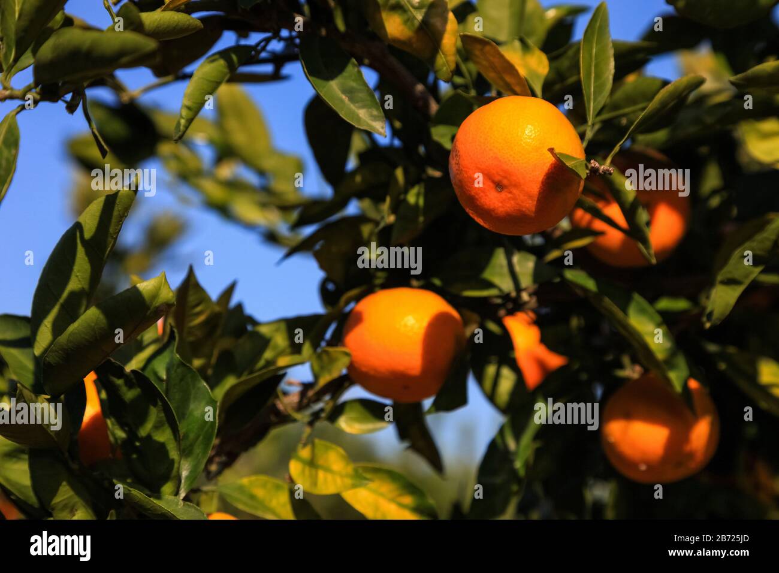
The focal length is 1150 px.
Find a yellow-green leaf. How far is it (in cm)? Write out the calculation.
Pixel: (90, 54)
Edges: (36, 62), (159, 44)
Size in pixels = √((159 - 36)² + (62 - 44)²) = 124 px
Actual size ≈ 5.8 cm
Depth = focal length · actual size / size in pixels = 1150 · 5.8 / 124 = 53.8 cm
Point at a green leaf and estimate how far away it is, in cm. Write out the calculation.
Pixel: (77, 269)
Edges: (33, 350), (118, 191)
Size in pixels = √((118 - 33)² + (350 - 191)²) = 180 px
Actual size ≈ 9.8 cm
Depth = focal length · actual size / size in pixels = 1150 · 9.8 / 180 = 62.6 cm
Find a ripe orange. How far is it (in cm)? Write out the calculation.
Pixel: (516, 166)
Edges: (509, 97), (522, 233)
Size in pixels = √((522 - 509)² + (233 - 97)²) = 137 px
Actual size ≈ 7.2 cm
Depth = focal length · actual size / size in pixels = 1150 · 7.2 / 137 = 60.4 cm
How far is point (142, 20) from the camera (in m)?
0.589
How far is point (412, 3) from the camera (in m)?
0.661
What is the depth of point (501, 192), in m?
0.612
